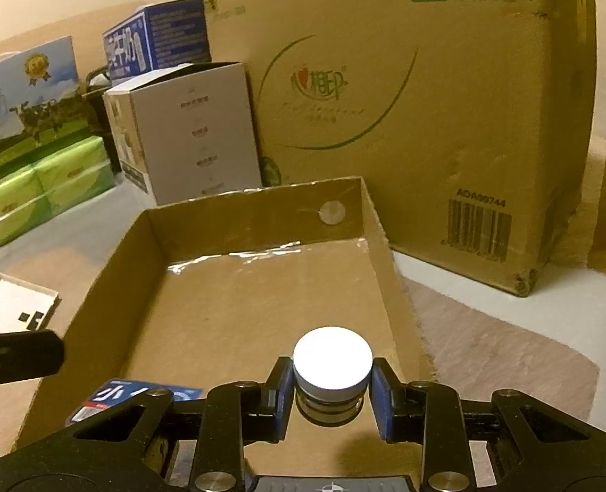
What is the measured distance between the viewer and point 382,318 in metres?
0.285

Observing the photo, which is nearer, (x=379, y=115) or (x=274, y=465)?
(x=274, y=465)

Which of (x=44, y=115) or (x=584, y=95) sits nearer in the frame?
(x=584, y=95)

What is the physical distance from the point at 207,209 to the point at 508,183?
10.20 inches

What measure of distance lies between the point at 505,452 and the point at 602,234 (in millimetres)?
391

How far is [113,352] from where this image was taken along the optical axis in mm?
263

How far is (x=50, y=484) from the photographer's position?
0.047 m

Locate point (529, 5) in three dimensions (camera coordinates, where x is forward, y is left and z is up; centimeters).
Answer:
(18.3, -13.5, 15.2)

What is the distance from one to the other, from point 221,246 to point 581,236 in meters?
0.369

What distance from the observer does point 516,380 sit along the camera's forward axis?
0.713 feet

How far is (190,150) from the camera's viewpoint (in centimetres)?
39.8

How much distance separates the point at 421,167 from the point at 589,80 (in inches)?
8.94

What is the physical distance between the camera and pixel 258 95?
41.1 cm

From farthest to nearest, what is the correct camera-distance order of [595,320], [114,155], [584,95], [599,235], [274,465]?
[114,155] → [599,235] → [584,95] → [595,320] → [274,465]

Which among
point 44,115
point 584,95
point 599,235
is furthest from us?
point 44,115

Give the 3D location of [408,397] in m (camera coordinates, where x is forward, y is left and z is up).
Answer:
(0.096, -0.027, -0.039)

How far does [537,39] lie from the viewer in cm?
19.0

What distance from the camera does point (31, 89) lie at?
526 millimetres

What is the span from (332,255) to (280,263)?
0.049 metres

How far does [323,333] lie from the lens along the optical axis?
139 millimetres

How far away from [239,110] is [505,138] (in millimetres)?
283

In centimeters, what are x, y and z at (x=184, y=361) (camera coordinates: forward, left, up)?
(27.3, 8.7, -8.3)

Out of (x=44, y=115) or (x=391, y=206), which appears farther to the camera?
(x=44, y=115)
